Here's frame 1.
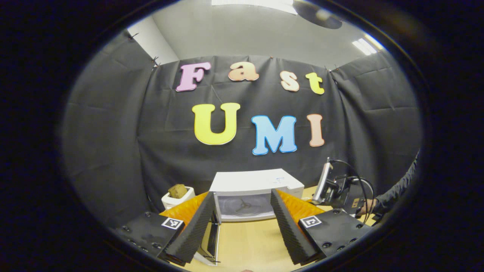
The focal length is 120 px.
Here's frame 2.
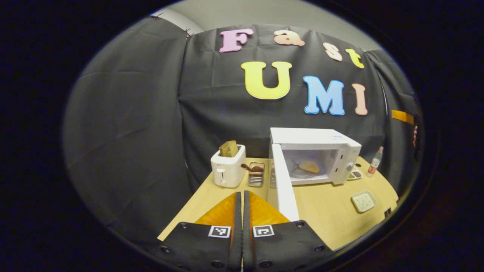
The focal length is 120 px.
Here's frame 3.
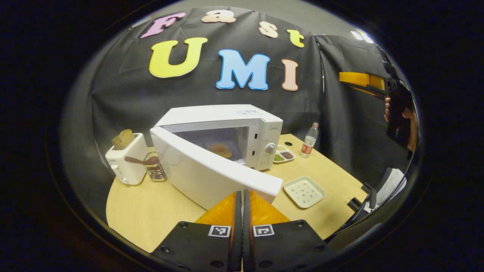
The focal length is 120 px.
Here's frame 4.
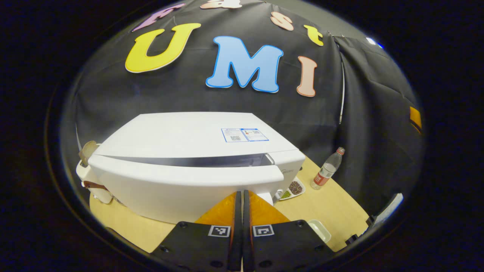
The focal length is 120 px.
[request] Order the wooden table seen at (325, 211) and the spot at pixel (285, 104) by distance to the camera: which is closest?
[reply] The wooden table seen at (325, 211)
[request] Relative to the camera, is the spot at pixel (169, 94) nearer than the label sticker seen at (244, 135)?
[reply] No
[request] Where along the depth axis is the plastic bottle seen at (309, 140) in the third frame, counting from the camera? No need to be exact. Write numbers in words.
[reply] Sixty centimetres
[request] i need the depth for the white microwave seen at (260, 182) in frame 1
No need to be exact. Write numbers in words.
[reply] Fifty-five centimetres
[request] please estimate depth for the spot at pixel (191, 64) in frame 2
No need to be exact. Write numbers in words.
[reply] Seventy-one centimetres
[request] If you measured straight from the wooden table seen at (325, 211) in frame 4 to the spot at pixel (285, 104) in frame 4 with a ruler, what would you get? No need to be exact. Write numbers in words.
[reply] Sixty-three centimetres
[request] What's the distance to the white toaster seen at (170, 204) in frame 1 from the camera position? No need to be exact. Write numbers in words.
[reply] Forty-three centimetres
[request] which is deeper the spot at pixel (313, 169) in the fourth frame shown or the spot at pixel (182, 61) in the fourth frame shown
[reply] The spot at pixel (313, 169) in the fourth frame shown
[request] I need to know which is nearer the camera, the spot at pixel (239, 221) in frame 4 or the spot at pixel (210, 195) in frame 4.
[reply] The spot at pixel (239, 221) in frame 4
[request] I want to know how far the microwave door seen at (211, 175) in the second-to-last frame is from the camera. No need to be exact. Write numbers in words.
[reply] Seventeen centimetres
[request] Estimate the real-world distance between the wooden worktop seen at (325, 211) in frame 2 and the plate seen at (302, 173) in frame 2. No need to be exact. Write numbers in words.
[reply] Twenty-nine centimetres
